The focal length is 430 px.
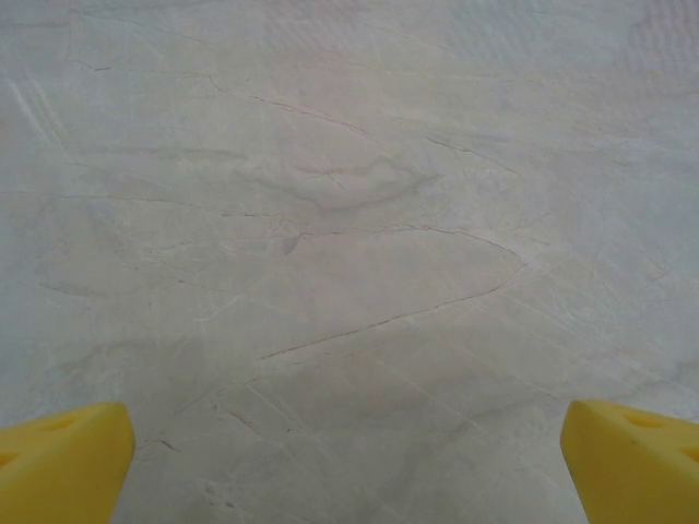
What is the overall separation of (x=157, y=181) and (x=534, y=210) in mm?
181

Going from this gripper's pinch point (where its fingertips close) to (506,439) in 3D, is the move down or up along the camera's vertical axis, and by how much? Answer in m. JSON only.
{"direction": "down", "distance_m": 0.024}

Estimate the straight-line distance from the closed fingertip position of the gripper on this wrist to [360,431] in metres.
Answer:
0.053

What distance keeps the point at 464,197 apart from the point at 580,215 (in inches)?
2.22

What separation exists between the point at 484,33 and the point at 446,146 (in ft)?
0.463

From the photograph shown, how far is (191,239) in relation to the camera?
184mm

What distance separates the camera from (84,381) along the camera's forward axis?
0.478 ft

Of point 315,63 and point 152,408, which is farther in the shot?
point 315,63

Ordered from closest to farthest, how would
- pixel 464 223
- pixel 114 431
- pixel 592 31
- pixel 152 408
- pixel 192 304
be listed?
pixel 114 431, pixel 152 408, pixel 192 304, pixel 464 223, pixel 592 31

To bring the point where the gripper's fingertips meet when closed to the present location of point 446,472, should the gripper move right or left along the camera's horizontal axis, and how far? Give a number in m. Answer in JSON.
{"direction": "right", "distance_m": 0.032}

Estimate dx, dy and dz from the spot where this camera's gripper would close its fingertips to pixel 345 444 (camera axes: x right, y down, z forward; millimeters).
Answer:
(0, 24, 46)

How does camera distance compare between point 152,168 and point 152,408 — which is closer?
point 152,408

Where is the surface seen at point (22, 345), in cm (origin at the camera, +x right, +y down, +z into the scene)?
(-11.5, 2.9, 15.2)

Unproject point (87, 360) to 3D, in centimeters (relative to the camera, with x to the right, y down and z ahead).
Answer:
(-9.0, 3.4, 15.0)

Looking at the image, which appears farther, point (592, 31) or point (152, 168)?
point (592, 31)

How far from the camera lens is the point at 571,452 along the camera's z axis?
9.1cm

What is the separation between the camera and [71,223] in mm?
186

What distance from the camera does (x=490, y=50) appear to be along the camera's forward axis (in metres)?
0.296

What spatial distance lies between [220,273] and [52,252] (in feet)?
0.232

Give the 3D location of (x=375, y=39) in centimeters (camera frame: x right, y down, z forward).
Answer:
(2.2, -15.5, 29.6)

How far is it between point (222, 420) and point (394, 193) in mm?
126

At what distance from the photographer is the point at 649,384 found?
0.514ft

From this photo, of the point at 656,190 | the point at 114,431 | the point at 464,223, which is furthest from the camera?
the point at 656,190

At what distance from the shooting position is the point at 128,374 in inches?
5.82

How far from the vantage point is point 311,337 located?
0.526 feet

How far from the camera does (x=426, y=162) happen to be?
0.223m

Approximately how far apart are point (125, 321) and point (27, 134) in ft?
0.434
